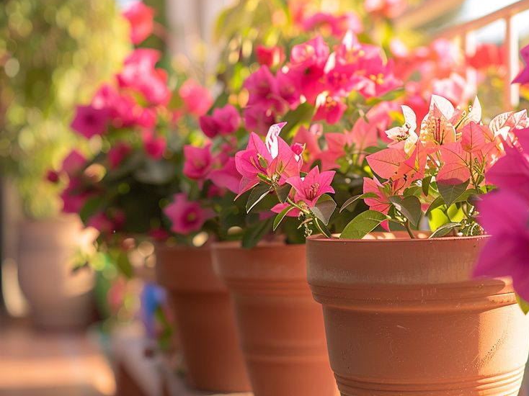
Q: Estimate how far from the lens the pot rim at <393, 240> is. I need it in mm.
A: 1087mm
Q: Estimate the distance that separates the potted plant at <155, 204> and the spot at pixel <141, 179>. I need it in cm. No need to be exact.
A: 5cm
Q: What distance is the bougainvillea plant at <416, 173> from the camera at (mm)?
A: 1150mm
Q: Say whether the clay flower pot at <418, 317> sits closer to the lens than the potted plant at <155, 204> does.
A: Yes
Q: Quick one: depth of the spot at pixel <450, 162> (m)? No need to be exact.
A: 1.12m
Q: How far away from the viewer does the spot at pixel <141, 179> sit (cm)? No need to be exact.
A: 185cm
